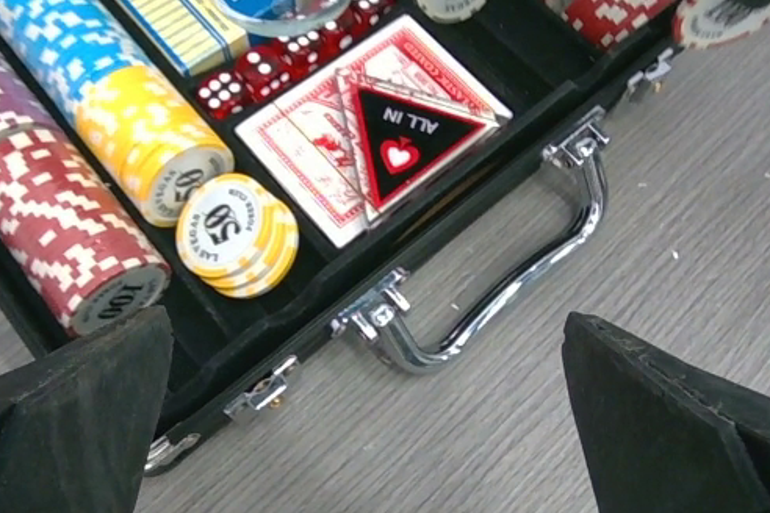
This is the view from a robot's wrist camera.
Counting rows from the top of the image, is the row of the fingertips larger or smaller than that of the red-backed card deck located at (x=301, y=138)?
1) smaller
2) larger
2)
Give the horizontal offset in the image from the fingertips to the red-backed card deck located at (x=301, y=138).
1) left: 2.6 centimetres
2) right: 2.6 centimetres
1)
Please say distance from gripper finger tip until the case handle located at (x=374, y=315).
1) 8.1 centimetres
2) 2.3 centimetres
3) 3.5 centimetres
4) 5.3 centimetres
1)
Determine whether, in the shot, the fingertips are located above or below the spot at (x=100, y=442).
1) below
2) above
2)
